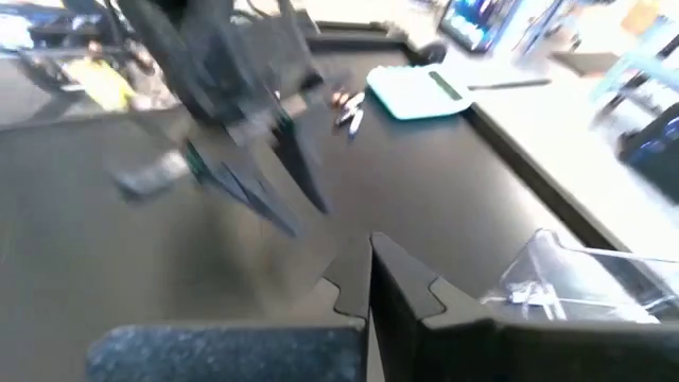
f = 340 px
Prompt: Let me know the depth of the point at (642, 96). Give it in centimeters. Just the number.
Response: 290.7

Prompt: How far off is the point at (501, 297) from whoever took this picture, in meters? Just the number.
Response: 0.353

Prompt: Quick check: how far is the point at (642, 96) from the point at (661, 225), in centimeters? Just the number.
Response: 147.0

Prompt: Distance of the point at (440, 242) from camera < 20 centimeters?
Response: no

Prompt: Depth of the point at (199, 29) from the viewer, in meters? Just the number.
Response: 0.191

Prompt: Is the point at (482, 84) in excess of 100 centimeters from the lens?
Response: yes

